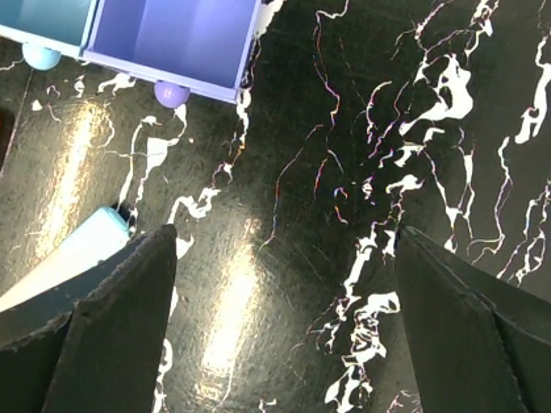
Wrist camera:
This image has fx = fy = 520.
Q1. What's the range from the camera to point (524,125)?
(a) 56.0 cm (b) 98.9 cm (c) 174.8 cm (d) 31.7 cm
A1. d

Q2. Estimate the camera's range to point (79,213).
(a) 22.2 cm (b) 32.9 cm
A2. b

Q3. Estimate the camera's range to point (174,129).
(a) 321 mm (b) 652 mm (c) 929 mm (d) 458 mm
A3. a

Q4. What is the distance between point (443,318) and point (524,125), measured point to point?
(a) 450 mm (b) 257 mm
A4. b

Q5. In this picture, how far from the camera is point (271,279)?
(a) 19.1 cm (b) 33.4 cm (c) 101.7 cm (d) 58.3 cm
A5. b

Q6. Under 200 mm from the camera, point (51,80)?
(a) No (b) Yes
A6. a

